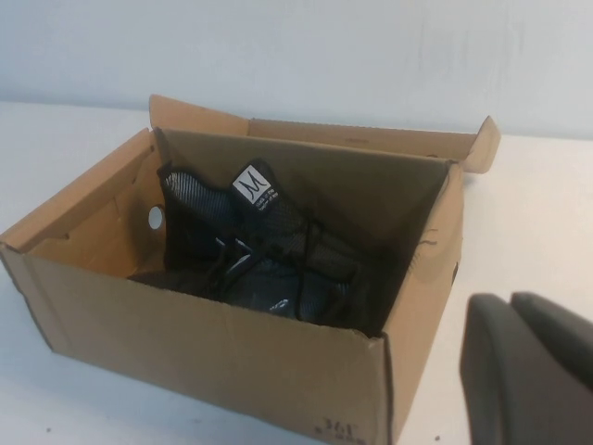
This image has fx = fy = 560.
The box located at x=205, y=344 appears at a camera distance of 40cm.
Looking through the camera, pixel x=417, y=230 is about 51cm away.
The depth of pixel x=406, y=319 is 35cm.
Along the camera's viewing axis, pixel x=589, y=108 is 69cm out.
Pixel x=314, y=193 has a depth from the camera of 54cm.
